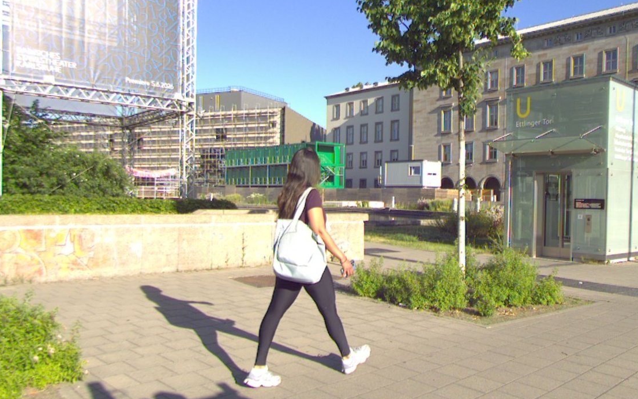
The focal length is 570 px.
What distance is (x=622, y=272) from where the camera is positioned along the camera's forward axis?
1098 cm

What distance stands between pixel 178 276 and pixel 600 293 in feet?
21.2

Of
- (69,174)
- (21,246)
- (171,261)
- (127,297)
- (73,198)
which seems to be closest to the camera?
(127,297)

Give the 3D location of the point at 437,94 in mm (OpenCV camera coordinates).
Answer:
(15697, -13191, 74577)

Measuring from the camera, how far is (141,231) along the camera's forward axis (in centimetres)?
925

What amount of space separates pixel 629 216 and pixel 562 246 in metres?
1.73

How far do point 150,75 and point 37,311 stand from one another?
1076cm

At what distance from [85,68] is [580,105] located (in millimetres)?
12374

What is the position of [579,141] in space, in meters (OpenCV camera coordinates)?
(6.26, -1.34, 13.32)

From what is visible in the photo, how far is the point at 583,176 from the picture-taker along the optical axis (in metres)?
13.3

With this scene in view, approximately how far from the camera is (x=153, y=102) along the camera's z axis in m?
16.4

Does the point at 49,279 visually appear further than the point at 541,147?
No

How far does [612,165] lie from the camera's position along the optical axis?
501 inches

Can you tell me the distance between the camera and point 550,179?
1499 cm

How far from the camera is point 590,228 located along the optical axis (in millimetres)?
13107

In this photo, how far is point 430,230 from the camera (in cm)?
1929

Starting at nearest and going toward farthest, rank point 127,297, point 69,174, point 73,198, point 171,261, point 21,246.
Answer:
point 127,297
point 21,246
point 171,261
point 73,198
point 69,174

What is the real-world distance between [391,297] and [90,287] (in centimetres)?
408

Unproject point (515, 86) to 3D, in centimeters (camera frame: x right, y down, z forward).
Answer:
(519, -286, 1477)

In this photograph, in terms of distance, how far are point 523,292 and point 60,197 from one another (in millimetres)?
10787

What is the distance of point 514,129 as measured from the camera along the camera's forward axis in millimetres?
14583

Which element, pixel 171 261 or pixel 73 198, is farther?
pixel 73 198

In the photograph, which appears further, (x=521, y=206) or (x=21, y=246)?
(x=521, y=206)
